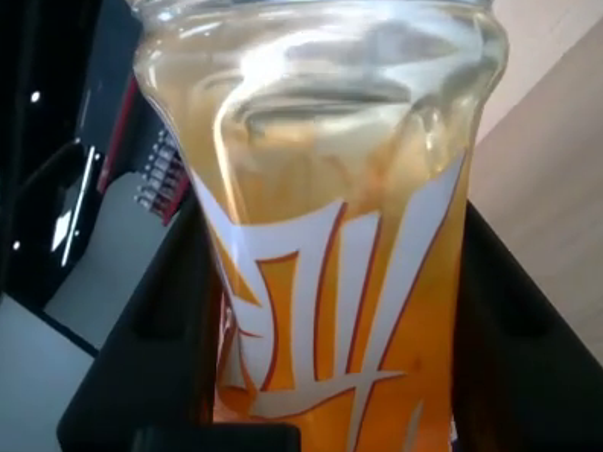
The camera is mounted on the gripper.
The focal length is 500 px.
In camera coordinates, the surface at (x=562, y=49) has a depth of 38.3 cm.
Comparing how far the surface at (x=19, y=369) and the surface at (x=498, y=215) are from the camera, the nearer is the surface at (x=498, y=215).
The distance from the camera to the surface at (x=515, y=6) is 37.2 cm.
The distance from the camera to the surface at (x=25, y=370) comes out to 66.8 cm.
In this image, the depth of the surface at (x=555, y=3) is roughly 36.3 cm.
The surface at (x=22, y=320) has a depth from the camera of 63.6 cm.
